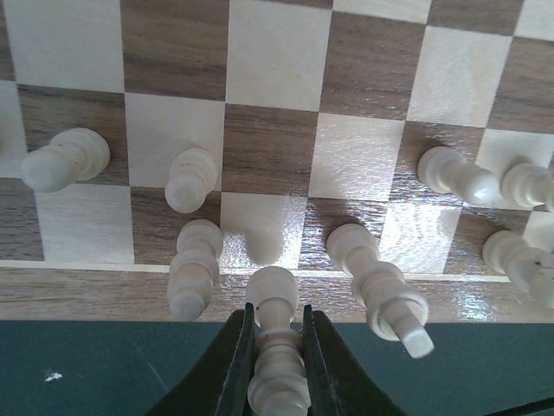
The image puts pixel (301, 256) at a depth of 0.130 meters.
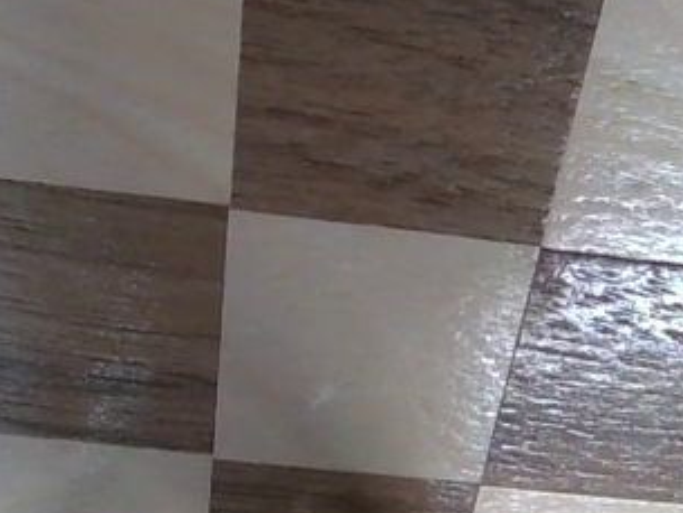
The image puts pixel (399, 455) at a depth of 0.097 meters.
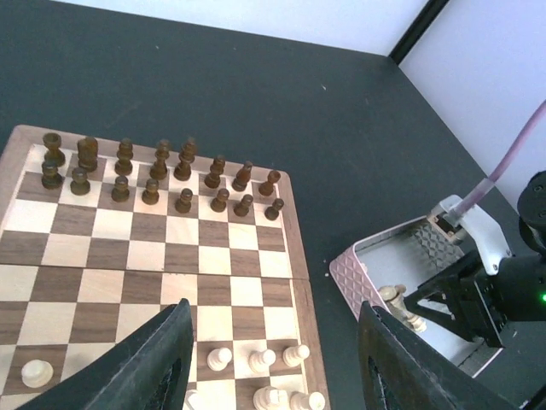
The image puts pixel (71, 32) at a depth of 0.446 meters.
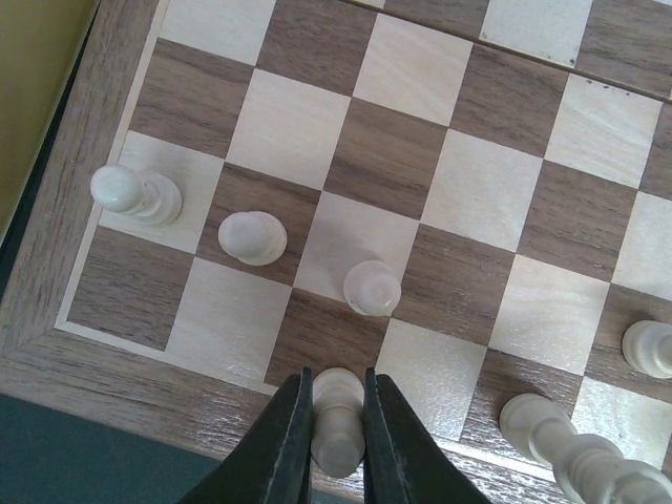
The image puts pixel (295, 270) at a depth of 0.123 meters.
